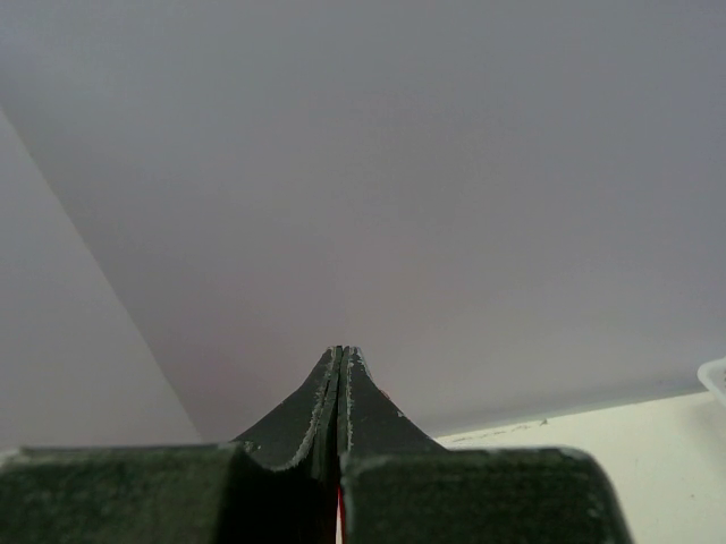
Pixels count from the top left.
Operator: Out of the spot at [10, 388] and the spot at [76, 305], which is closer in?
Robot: The spot at [10, 388] is nearer.
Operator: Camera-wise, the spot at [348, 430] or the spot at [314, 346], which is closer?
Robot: Closer: the spot at [348, 430]
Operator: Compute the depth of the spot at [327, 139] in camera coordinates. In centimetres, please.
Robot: It's 63.5 cm away.
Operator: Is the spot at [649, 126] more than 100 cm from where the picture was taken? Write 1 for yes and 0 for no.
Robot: 0
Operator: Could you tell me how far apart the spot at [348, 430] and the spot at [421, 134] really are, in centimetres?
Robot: The distance is about 59.8 cm.
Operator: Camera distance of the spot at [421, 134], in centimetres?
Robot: Estimated at 62.7 cm.
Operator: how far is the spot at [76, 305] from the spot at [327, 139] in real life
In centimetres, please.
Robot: The distance is about 46.5 cm.
